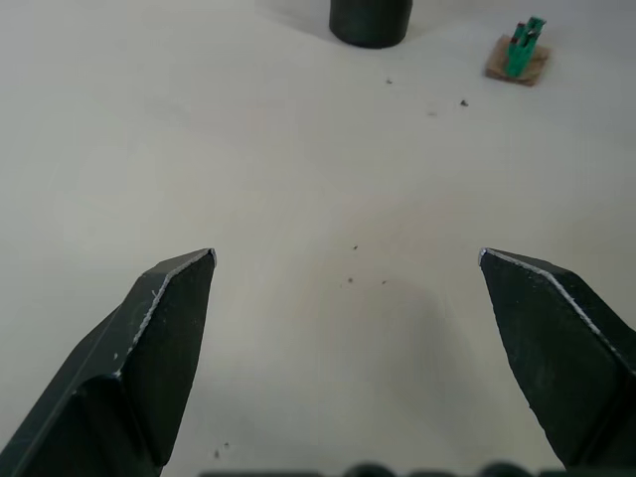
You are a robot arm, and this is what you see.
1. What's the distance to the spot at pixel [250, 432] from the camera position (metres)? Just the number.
0.095
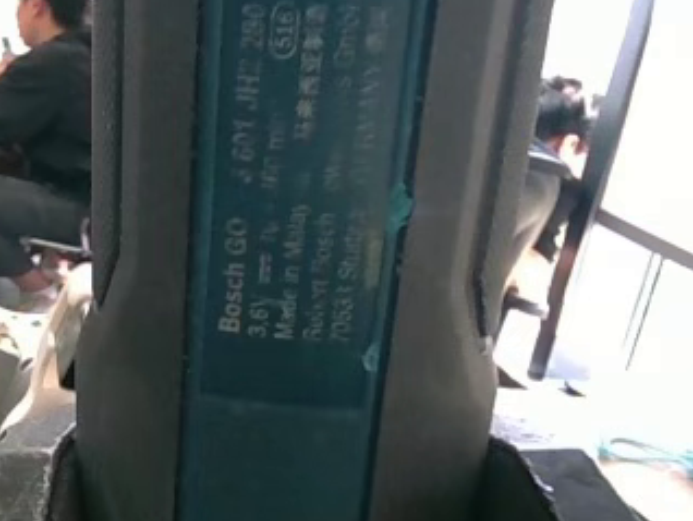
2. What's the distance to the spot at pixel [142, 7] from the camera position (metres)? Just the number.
0.061
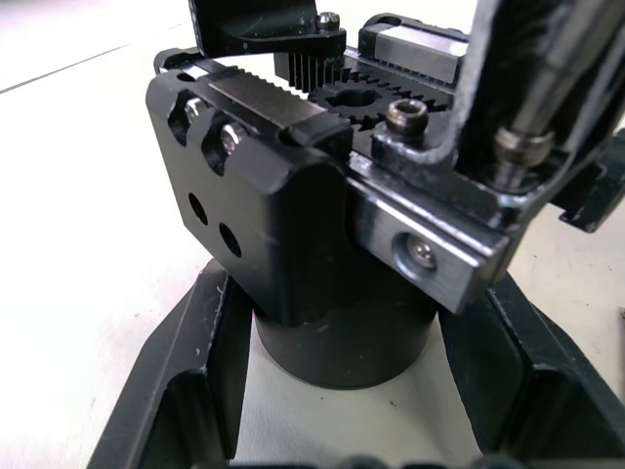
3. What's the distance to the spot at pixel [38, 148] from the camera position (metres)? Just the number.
0.163
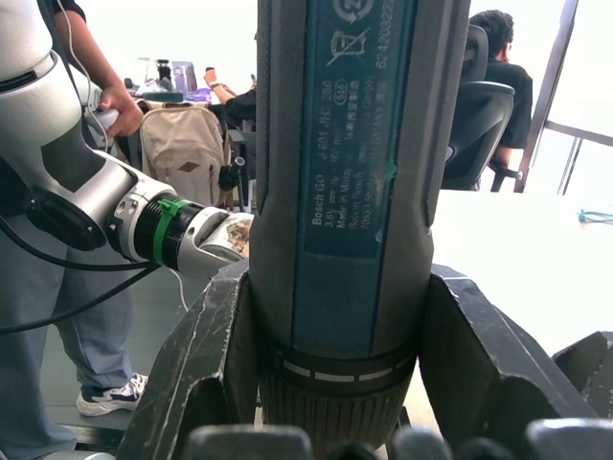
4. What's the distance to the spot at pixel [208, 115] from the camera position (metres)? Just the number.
1.231
